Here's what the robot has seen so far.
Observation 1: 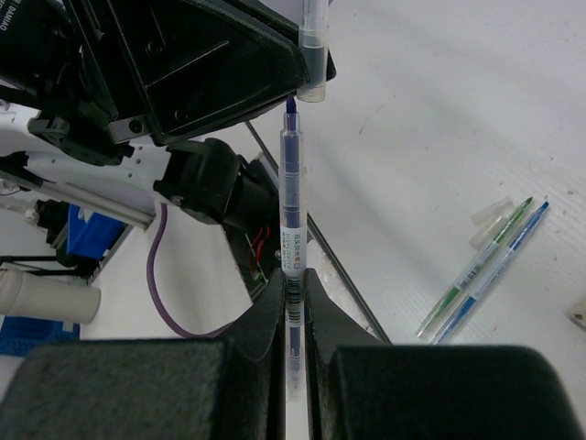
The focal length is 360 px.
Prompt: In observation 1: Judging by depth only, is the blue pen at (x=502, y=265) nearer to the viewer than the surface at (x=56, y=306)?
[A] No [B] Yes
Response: B

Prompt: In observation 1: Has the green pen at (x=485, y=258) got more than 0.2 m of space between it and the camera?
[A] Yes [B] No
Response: A

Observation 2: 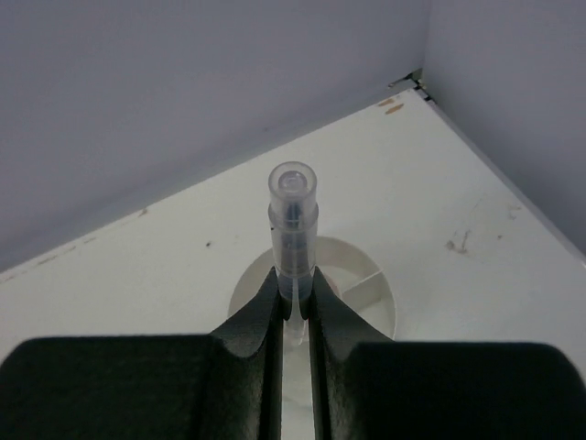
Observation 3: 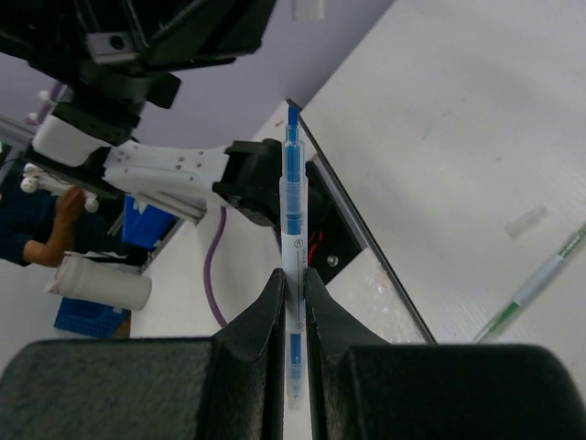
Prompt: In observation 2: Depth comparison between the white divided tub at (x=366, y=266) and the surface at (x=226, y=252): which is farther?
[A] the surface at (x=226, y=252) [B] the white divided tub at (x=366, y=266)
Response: A

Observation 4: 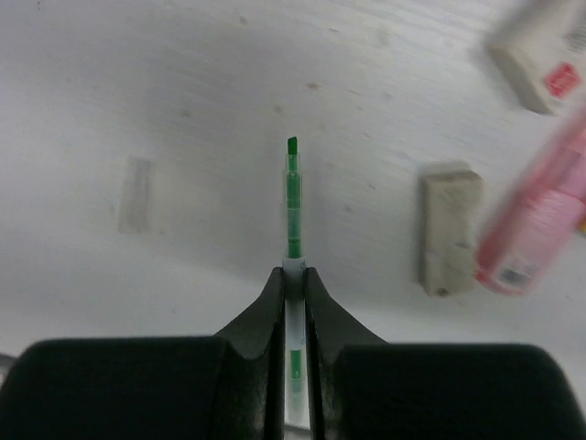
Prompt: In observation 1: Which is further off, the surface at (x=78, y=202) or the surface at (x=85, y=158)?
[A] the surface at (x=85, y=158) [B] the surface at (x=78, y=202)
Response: B

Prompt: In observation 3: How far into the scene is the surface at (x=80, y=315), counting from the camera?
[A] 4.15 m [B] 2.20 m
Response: B

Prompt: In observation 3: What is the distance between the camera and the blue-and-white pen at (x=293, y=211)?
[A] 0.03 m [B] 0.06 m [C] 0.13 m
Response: C

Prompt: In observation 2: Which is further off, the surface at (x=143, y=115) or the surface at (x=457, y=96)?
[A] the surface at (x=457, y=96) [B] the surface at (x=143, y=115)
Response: A

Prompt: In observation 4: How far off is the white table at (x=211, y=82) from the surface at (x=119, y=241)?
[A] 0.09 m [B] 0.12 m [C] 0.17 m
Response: A

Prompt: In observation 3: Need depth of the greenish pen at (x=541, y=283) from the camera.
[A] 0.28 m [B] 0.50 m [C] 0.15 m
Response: A

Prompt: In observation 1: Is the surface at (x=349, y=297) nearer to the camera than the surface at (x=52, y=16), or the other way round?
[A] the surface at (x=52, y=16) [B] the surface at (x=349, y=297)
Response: A

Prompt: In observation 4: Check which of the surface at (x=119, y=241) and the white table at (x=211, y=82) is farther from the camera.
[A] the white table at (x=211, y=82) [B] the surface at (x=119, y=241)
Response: B

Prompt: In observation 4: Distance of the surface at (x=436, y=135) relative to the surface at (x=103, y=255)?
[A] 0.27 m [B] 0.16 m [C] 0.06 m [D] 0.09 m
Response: B

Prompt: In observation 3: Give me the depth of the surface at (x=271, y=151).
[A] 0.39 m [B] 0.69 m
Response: A

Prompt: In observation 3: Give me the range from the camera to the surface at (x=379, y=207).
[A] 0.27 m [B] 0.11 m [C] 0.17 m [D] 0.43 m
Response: D

